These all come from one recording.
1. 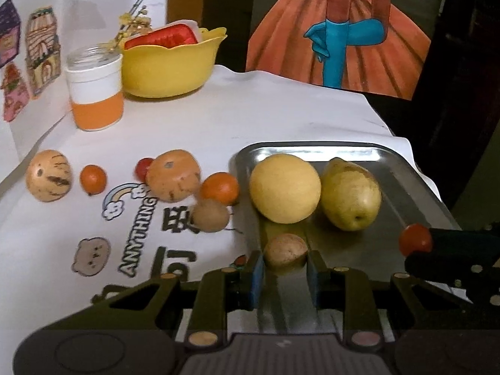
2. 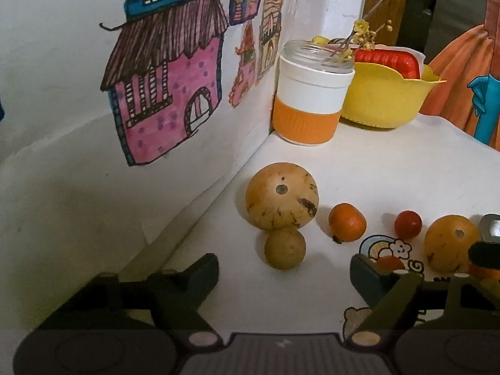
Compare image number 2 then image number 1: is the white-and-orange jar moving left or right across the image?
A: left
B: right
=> A
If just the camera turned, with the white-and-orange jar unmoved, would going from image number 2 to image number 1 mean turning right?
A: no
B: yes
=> B
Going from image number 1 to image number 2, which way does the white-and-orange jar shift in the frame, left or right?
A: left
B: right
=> B
